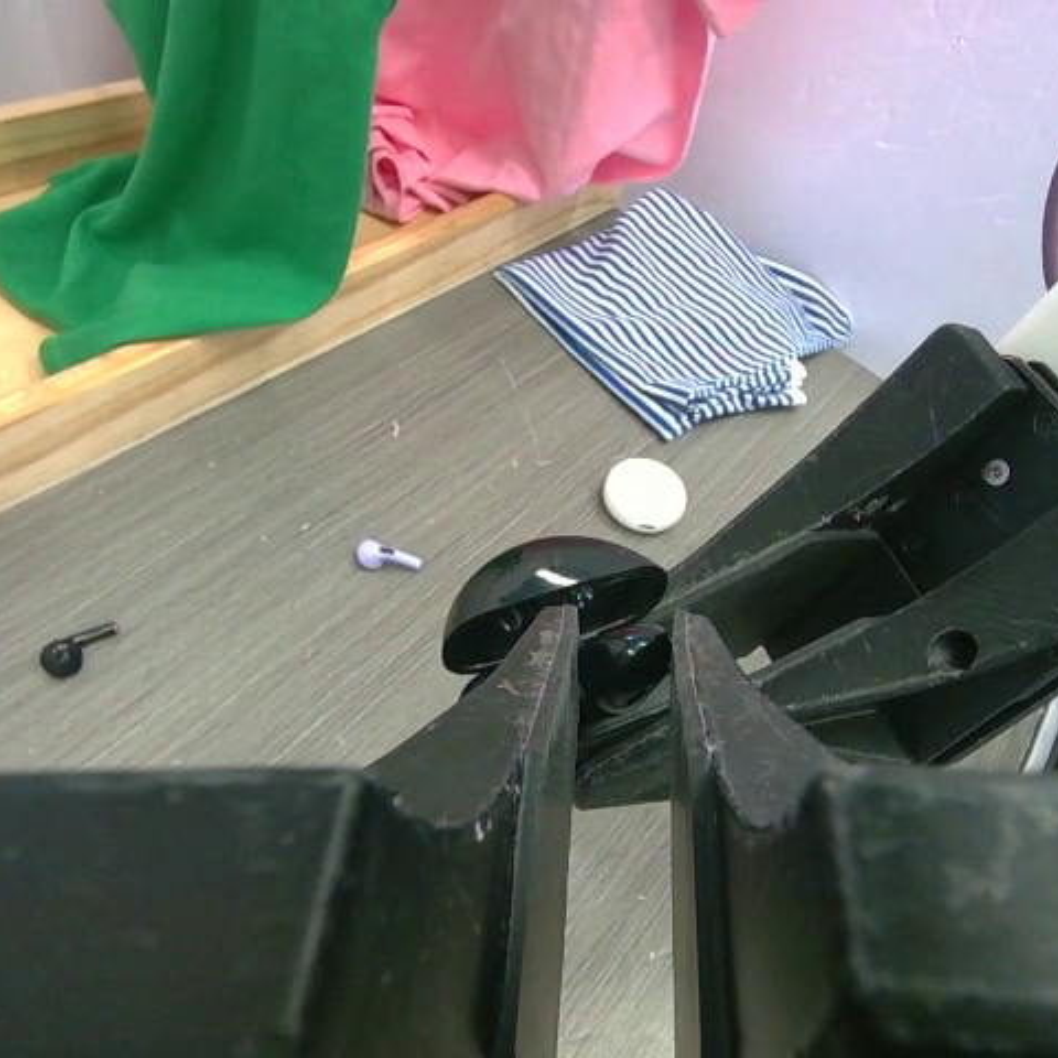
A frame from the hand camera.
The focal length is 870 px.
How wide does the hand have to open to take the white round case? No need to be exact.

The real width of the white round case is roughly 50 mm.

Which is closer to the camera if you compare the white round case and the small black plastic earbud at (x=62, y=657)?

From the camera's viewpoint, the closer of the white round case and the small black plastic earbud at (x=62, y=657) is the small black plastic earbud.

How far off is the small lilac earbud at (x=382, y=556) from whoever took this picture? No need to be exact.

The estimated depth of the small lilac earbud at (x=382, y=556) from the camera is 436 mm.

